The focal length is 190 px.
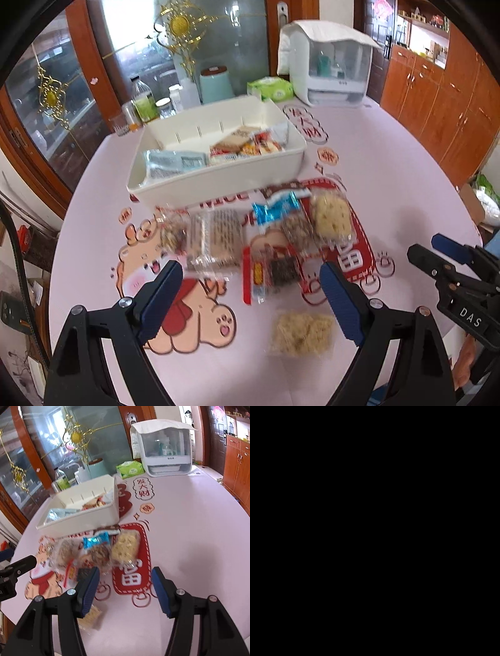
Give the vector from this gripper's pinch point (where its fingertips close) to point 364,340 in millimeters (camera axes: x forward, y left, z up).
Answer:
(-79, -44, -14)

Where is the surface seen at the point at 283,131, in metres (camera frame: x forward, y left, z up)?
(0.341, -0.066, 0.153)

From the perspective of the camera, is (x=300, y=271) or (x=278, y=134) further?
(x=278, y=134)

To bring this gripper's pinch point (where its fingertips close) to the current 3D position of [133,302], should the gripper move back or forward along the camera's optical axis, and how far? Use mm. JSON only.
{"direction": "back", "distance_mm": 63}

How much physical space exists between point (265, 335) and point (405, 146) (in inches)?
24.34

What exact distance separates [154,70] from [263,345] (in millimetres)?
816

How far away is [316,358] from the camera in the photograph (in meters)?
0.19

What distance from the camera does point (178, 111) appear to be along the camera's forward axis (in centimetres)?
58.1

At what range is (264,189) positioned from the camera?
0.35 m

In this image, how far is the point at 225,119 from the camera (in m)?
0.45

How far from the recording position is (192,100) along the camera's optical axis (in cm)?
54.0

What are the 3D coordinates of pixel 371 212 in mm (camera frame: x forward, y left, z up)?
(310, -230, -2)

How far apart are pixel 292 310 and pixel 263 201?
192 millimetres

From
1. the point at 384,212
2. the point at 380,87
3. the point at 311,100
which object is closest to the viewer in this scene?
the point at 384,212

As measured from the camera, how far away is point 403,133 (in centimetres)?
45.7

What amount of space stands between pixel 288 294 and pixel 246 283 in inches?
2.51

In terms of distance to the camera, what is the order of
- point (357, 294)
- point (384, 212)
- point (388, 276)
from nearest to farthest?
point (357, 294)
point (388, 276)
point (384, 212)

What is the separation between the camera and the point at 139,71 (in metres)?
0.47

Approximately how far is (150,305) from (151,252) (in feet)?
0.88

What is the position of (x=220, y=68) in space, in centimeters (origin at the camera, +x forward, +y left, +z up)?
(48.7, 8.9, 46.0)

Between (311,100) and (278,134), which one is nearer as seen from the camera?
(278,134)

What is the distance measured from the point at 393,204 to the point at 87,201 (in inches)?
29.85

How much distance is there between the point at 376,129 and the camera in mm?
463

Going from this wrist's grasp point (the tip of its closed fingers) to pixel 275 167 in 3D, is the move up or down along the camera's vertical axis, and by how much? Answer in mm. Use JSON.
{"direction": "up", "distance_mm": 108}

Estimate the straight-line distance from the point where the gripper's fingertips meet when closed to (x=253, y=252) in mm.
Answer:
163

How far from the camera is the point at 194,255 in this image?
0.25 m

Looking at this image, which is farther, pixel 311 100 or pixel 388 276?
pixel 311 100
